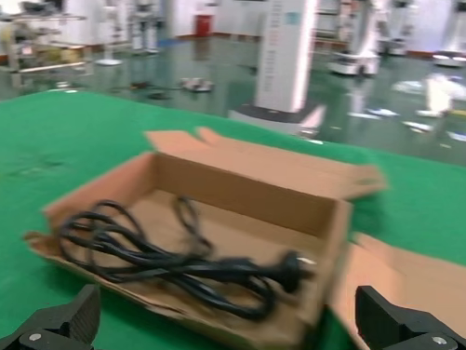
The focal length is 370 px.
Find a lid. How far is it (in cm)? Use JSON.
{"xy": [300, 172], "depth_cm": 51.8}
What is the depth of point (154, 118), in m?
0.78
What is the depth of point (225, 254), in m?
0.38
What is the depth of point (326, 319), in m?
0.30
